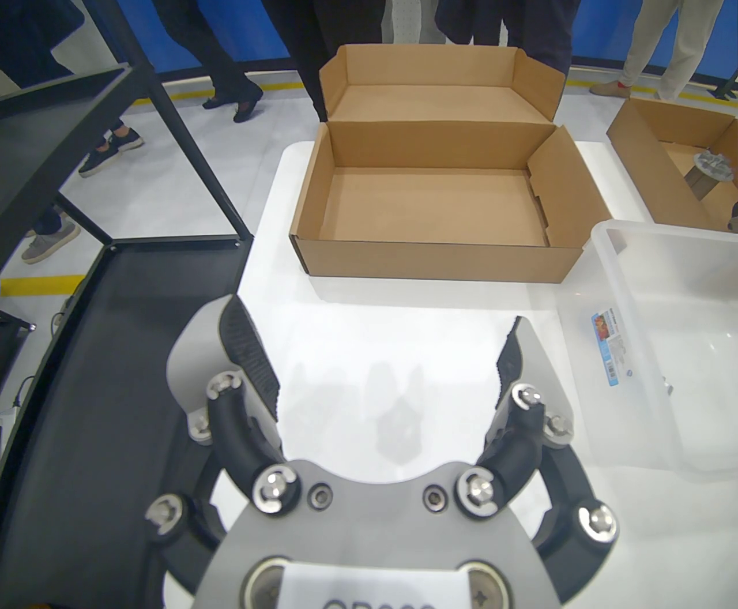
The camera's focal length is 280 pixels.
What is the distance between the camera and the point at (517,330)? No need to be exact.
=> 11 centimeters, roughly.
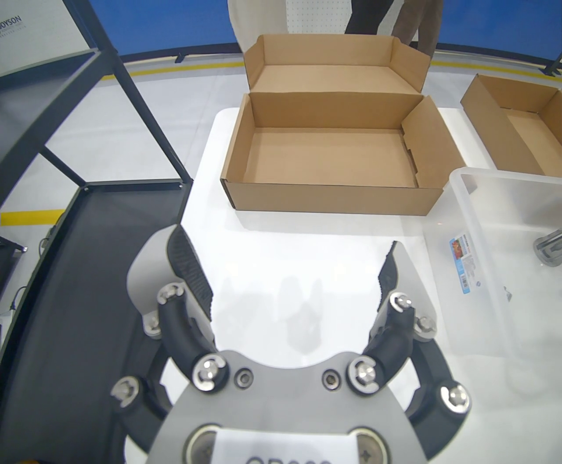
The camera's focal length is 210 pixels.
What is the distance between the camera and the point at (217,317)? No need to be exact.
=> 25 centimeters, roughly.
